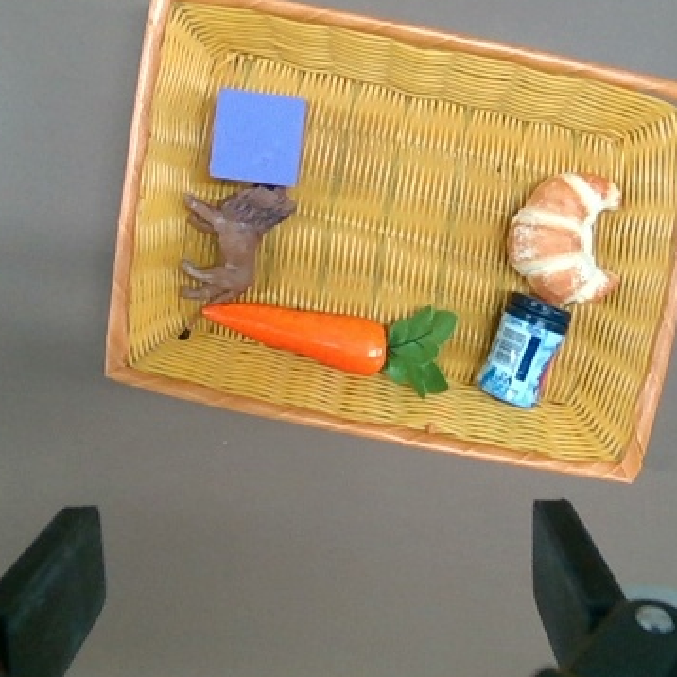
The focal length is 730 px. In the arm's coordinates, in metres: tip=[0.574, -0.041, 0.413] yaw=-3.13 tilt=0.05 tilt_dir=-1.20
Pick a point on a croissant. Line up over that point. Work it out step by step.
Croissant: at (551, 254)
Spot straight below the gripper: (360, 286)
Gap right in the image: about 0.138 m
Gap up in the image: about 0.026 m
Image right, in the arm's axes = (cos(yaw), sin(yaw)) = (cos(-3.13), sin(-3.13)) = (-1.000, -0.012)
Image up, in the arm's axes = (-sin(yaw), cos(yaw)) = (0.012, -1.000)
Move = gap right * image right + gap up * image up = 0.138 * (-1.000, -0.012) + 0.026 * (0.012, -1.000) = (-0.138, -0.028) m
Target = tip + move = (0.574, -0.041) + (-0.138, -0.028) = (0.436, -0.069) m
Length of the move = sqrt((-0.138)^2 + (-0.028)^2) = 0.141 m
Already lined up (within 0.02 m)? 0.141 >= 0.02, so no
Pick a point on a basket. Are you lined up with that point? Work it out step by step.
Basket: at (433, 129)
Spot straight below the gripper: (360, 286)
Gap right in the image: about 0.058 m
Gap up in the image: about 0.120 m
Image right, in the arm's axes = (cos(yaw), sin(yaw)) = (cos(-3.13), sin(-3.13)) = (-1.000, -0.012)
Image up, in the arm's axes = (-sin(yaw), cos(yaw)) = (0.012, -1.000)
Move = gap right * image right + gap up * image up = 0.058 * (-1.000, -0.012) + 0.120 * (0.012, -1.000) = (-0.057, -0.121) m
Target = tip + move = (0.574, -0.041) + (-0.057, -0.121) = (0.517, -0.162) m
Length of the move = sqrt((-0.057)^2 + (-0.121)^2) = 0.134 m
Lined up (within 0.02 m)? 0.134 >= 0.02, so no
